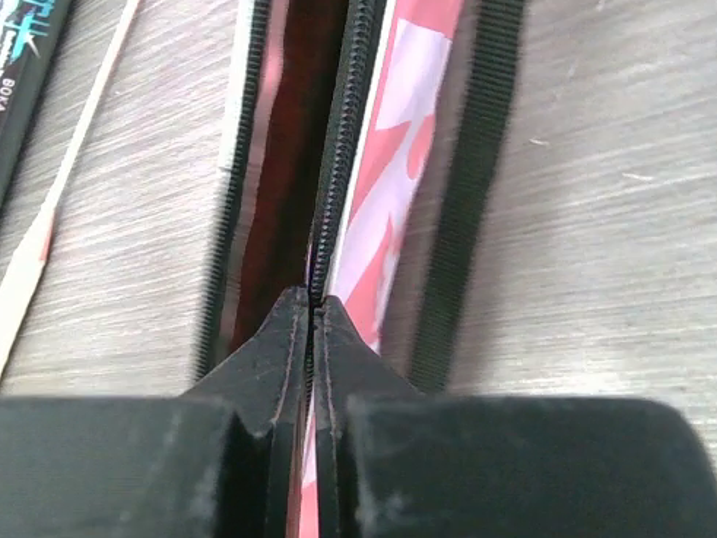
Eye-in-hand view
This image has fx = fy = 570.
checking depth order, the surface at (142, 218) or the surface at (646, 347) nearer the camera?
Answer:
The surface at (646, 347) is nearer.
how far past the surface at (505, 287) is the surface at (133, 370), depth-wise
Answer:
Around 11.8 cm, I think.
Give me the depth of the surface at (546, 177).
Answer:
I'd estimate 28.6 cm.
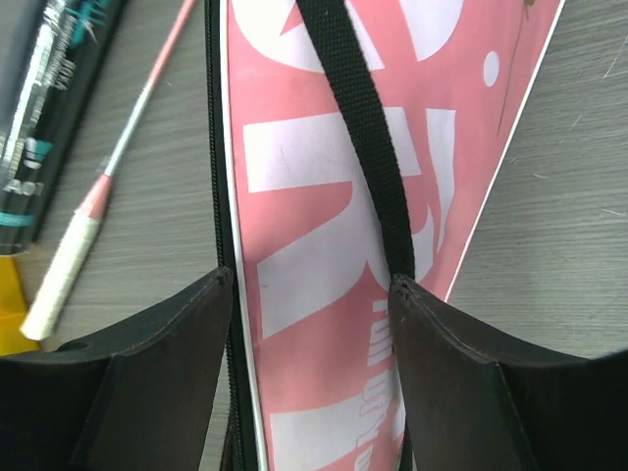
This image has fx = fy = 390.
checking depth order, the surface at (578, 142) or the surface at (348, 305) nearer the camera?
Answer:
The surface at (348, 305) is nearer.
how far past the surface at (235, 378) is the surface at (545, 90), depth-wise
Answer:
Around 9.6 cm, I think.
Give me the depth of the surface at (270, 256).
Answer:
I'd estimate 14.6 cm.
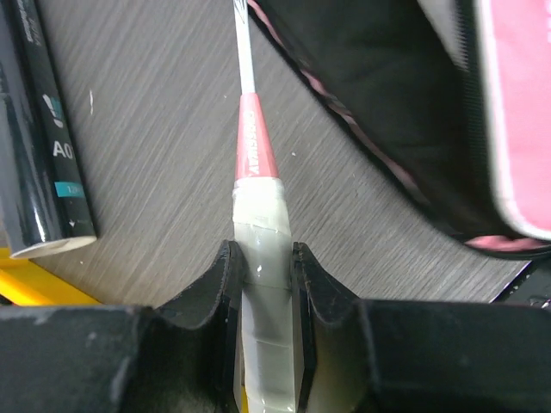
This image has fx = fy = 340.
checking depth order, the surface at (206, 46) or the surface at (241, 188) nearer the camera?
Answer:
The surface at (241, 188) is nearer.
Give me the depth of the surface at (65, 34).
Answer:
I'd estimate 33.8 cm.
